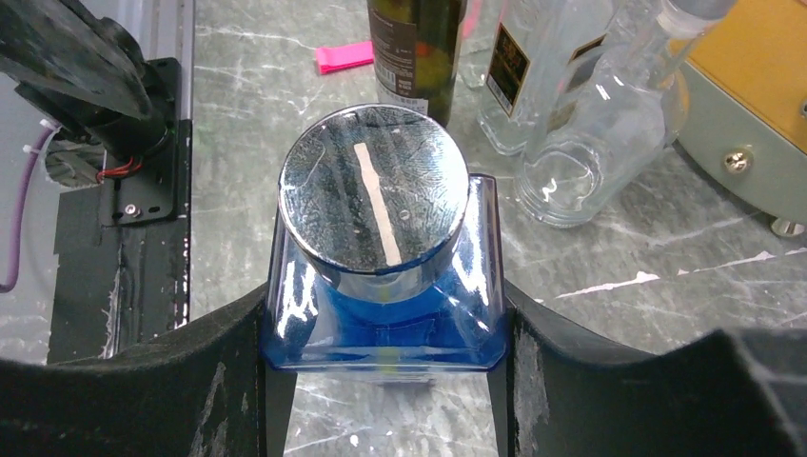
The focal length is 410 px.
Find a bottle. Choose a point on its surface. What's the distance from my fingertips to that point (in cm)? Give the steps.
Where the fingertips would meet: at (395, 278), depth ≈ 14.9 cm
Bottle: at (416, 26), depth ≈ 28.8 cm
Ahead = object depth - fingertip depth = 28.8 - 14.9 = 13.9 cm
Right of the fingertips ≈ 0.9 cm
Down from the fingertips ≈ -15.9 cm
Total distance = sqrt(ahead^2 + right^2 + down^2) = sqrt(13.9^2 + 0.9^2 + (-15.9)^2) = 21.1 cm
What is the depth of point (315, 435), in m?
0.34
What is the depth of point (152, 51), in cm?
48.0
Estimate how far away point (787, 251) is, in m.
0.39
